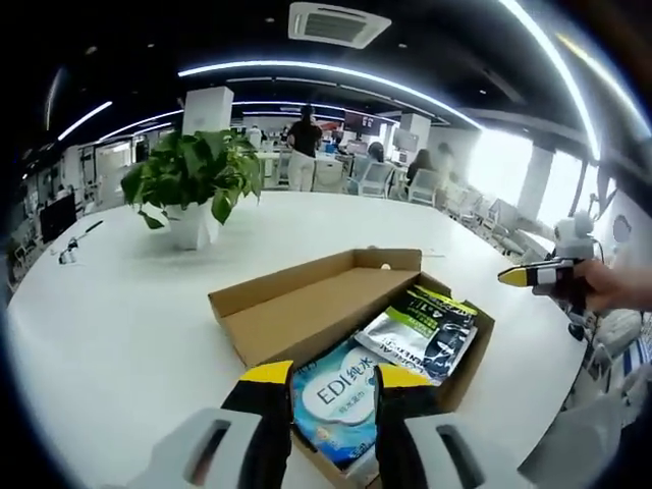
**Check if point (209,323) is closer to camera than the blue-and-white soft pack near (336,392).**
no

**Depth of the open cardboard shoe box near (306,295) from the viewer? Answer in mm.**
321 millimetres

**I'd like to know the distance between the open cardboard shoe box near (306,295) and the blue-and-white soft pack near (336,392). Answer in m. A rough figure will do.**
0.16 metres

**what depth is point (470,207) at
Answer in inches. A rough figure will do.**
126 inches

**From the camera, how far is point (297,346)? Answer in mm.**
194 millimetres

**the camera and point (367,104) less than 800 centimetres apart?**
yes

